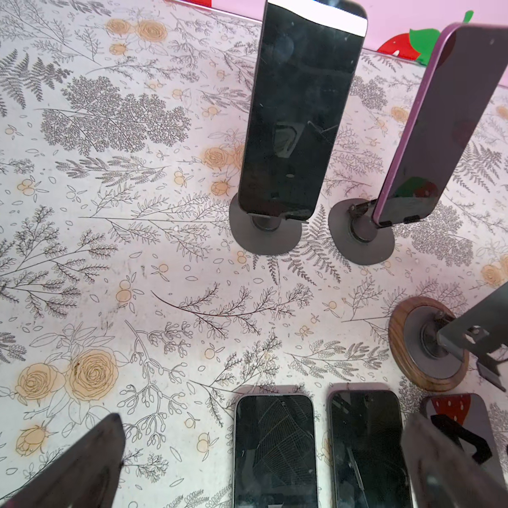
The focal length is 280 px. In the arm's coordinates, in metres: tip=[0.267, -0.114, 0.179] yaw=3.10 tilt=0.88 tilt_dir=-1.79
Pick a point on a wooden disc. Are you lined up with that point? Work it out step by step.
Wooden disc: at (430, 383)
Going straight down, the gripper lands at: (222, 408)
Offset right in the picture ~ 0.209 m
Offset up in the picture ~ 0.018 m
Picture right, in the arm's axes = (cos(yaw), sin(yaw)) = (cos(3.10), sin(3.10)) = (-0.999, 0.042)
Picture up, in the arm's axes = (-sin(yaw), cos(yaw)) = (-0.042, -0.999)
Move = offset right * picture right + offset up * picture up = 0.209 * (-0.999, 0.042) + 0.018 * (-0.042, -0.999) = (-0.210, -0.009) m
New position = tip + move = (0.267, -0.114) + (-0.210, -0.009) = (0.057, -0.123) m
Length of the move = sqrt((-0.210)**2 + (-0.009)**2) = 0.210 m
Lined up (within 0.02 m)? 0.210 >= 0.02, so no
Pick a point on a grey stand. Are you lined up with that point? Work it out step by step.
Grey stand: at (266, 235)
Going straight down, the gripper lands at: (222, 408)
Offset right in the picture ~ 0.040 m
Offset up in the picture ~ 0.161 m
Picture right, in the arm's axes = (cos(yaw), sin(yaw)) = (cos(3.10), sin(3.10)) = (-0.999, 0.042)
Picture up, in the arm's axes = (-sin(yaw), cos(yaw)) = (-0.042, -0.999)
Move = offset right * picture right + offset up * picture up = 0.040 * (-0.999, 0.042) + 0.161 * (-0.042, -0.999) = (-0.047, -0.159) m
New position = tip + move = (0.267, -0.114) + (-0.047, -0.159) = (0.220, -0.273) m
Length of the move = sqrt((-0.047)**2 + (-0.159)**2) = 0.166 m
Lined up (within 0.02 m)? 0.166 >= 0.02, so no
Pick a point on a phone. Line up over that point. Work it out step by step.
Phone: at (312, 36)
Going straight down, the gripper lands at: (222, 408)
Offset right in the picture ~ 0.037 m
Offset up in the picture ~ 0.220 m
Picture right, in the arm's axes = (cos(yaw), sin(yaw)) = (cos(3.10), sin(3.10)) = (-0.999, 0.042)
Picture up, in the arm's axes = (-sin(yaw), cos(yaw)) = (-0.042, -0.999)
Move = offset right * picture right + offset up * picture up = 0.037 * (-0.999, 0.042) + 0.220 * (-0.042, -0.999) = (-0.046, -0.218) m
New position = tip + move = (0.267, -0.114) + (-0.046, -0.218) = (0.221, -0.332) m
Length of the move = sqrt((-0.046)**2 + (-0.218)**2) = 0.223 m
Lined up before moving (within 0.02 m)? 0.223 >= 0.02, so no
